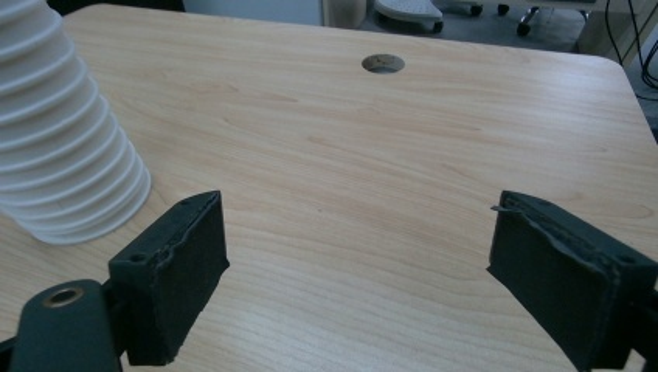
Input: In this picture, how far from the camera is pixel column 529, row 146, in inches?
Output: ~10.8 inches
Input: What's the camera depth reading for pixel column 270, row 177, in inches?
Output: ~10.4 inches
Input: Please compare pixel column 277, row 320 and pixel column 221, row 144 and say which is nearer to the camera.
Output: pixel column 277, row 320
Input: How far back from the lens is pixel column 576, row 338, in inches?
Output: ~2.7 inches
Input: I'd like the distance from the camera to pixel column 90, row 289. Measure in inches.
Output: ~2.5 inches
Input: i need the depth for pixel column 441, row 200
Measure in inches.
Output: ~9.4 inches
